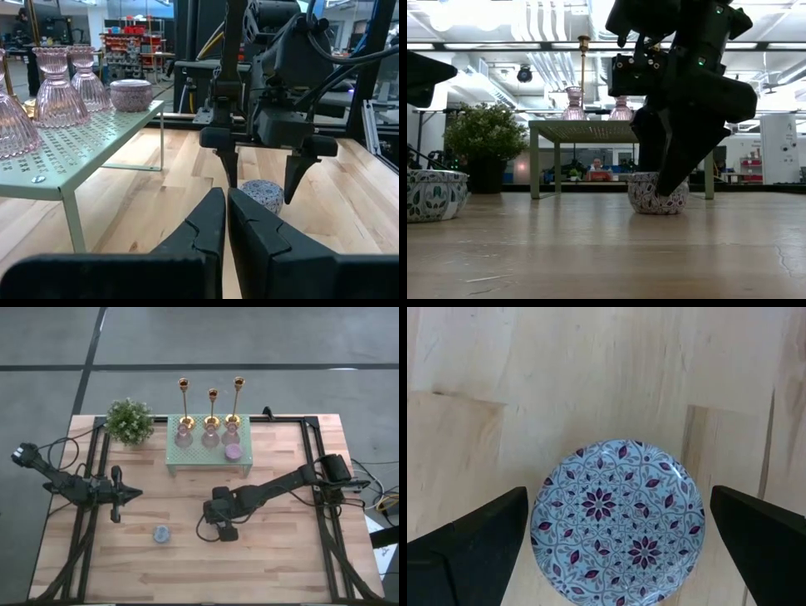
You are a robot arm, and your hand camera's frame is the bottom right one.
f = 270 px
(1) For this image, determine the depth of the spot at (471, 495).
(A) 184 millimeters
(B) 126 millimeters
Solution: B
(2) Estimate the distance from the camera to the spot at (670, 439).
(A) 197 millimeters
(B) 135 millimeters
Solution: B
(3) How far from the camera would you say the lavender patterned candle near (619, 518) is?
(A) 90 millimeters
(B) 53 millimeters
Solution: A
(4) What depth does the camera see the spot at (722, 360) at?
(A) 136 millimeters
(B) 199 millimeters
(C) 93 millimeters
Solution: A
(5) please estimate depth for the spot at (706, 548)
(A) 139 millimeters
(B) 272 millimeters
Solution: A
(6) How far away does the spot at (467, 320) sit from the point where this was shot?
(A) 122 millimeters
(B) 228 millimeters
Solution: A
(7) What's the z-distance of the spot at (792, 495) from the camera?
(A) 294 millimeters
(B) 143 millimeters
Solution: B
